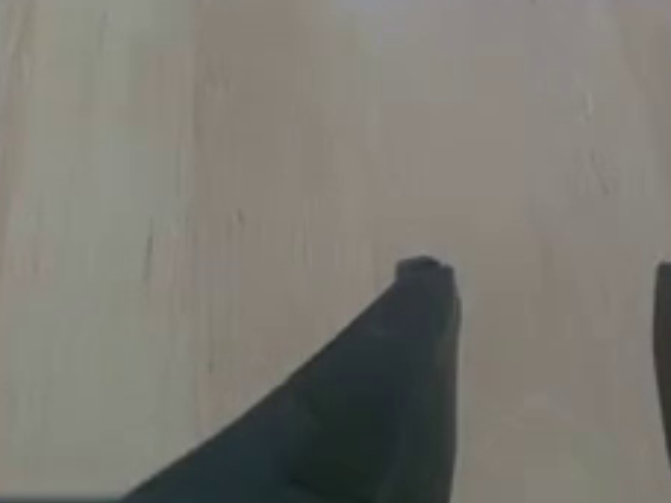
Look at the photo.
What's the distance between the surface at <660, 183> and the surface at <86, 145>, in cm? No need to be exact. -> About 17 cm
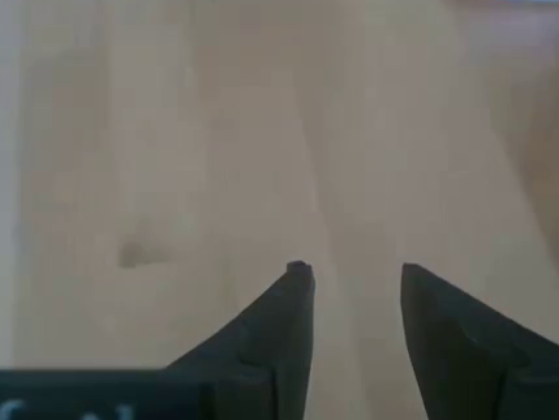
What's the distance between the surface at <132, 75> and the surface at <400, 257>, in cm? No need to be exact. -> About 17 cm
